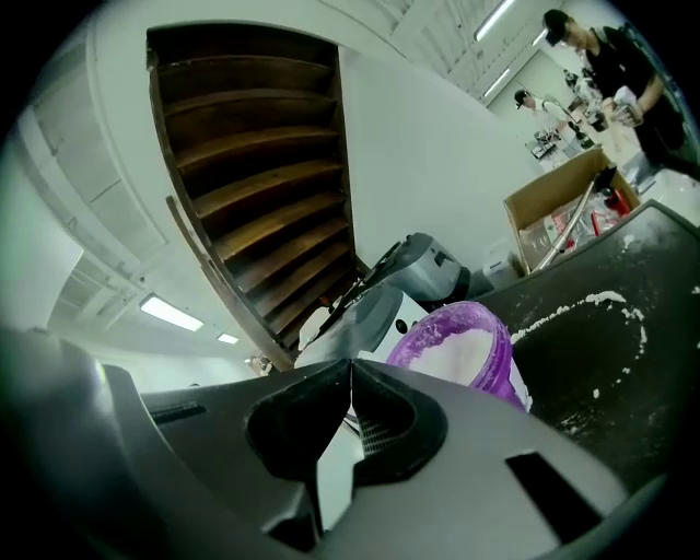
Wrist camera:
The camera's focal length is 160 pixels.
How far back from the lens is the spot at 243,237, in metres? 0.909 metres.
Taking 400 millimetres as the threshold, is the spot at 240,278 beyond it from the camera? Yes.
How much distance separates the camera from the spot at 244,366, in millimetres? 3867 millimetres.
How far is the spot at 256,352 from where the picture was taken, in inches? 158.9 inches.
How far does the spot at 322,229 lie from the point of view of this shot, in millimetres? 1466 millimetres.
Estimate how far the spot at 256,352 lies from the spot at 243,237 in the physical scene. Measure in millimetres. 4409 millimetres.
